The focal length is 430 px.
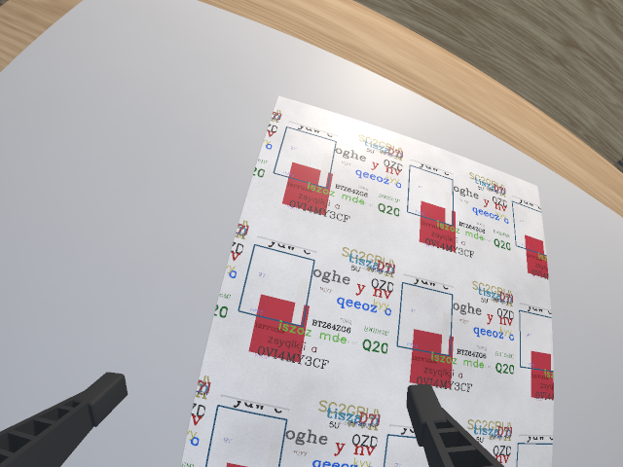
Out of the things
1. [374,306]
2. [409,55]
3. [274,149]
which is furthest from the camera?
[409,55]

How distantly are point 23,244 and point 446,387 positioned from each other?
239 millimetres

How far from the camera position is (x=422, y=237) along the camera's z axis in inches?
9.92

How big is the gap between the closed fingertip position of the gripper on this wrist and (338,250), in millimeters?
115

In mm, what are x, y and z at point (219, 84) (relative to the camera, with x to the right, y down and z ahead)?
(-62, -99, 267)

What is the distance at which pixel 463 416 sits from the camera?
207 millimetres

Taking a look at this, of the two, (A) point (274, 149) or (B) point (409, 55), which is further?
(B) point (409, 55)

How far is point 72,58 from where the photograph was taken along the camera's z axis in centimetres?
24.9

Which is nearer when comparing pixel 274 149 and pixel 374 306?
pixel 374 306

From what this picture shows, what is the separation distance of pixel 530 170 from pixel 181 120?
263 millimetres

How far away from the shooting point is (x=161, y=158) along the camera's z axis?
23.2 centimetres

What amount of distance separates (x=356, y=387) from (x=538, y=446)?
0.124 m

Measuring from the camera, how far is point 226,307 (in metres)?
0.205

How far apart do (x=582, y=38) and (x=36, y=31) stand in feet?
2.073

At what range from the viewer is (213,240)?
219 mm

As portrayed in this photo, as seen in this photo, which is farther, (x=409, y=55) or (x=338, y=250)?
(x=409, y=55)

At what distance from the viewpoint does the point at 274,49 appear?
295 millimetres

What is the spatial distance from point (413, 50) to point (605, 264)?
24.4 cm

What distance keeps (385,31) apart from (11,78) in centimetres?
30.2

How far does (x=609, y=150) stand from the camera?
57.4 cm

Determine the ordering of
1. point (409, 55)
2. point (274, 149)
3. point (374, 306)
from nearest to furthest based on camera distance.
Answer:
point (374, 306) → point (274, 149) → point (409, 55)

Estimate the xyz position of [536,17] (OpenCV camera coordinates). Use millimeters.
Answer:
(306, -299, 477)

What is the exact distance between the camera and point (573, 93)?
21.13 inches

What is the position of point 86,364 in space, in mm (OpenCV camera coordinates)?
(-107, 61, 175)

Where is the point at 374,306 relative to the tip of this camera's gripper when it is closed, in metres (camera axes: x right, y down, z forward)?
(0.051, -0.014, 0.091)
